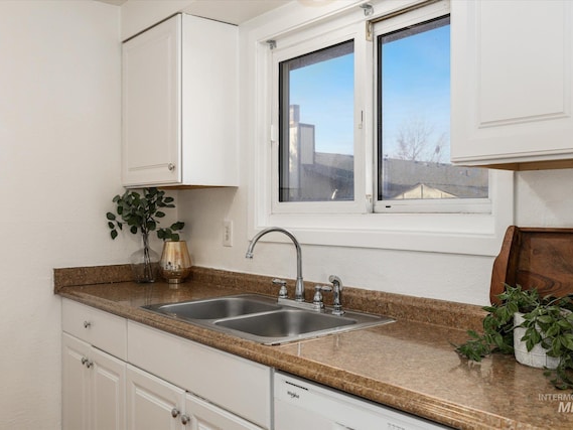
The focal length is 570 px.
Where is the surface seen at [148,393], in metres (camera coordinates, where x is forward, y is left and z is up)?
(2.03, 0.49, -0.63)

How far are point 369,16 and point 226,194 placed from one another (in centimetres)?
109

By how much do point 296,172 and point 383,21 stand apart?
0.74m

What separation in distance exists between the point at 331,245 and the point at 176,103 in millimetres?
942

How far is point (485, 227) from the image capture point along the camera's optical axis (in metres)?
1.74

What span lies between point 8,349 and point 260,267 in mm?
1229

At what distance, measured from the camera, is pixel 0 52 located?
2.60 meters

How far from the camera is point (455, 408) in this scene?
1.05m

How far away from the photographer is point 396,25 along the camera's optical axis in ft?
6.72

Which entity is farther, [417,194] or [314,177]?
[314,177]

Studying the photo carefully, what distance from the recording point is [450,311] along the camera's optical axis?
5.73 feet

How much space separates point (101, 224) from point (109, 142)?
1.38 ft

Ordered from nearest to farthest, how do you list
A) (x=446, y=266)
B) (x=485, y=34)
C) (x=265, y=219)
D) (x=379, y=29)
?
(x=485, y=34), (x=446, y=266), (x=379, y=29), (x=265, y=219)

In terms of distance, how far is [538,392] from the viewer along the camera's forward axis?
1123mm

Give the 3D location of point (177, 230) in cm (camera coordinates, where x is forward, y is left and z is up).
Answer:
(298, 57, -8)

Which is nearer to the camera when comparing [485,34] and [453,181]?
[485,34]

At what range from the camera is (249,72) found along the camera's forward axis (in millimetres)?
2593

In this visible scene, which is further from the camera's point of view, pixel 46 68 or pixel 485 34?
pixel 46 68

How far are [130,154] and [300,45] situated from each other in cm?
103

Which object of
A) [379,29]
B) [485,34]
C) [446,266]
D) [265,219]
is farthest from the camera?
[265,219]

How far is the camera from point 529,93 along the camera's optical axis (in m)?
1.25

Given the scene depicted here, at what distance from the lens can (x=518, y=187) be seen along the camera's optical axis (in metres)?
1.59

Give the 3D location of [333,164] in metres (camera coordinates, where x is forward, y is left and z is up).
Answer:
(2.32, -0.19, 0.21)
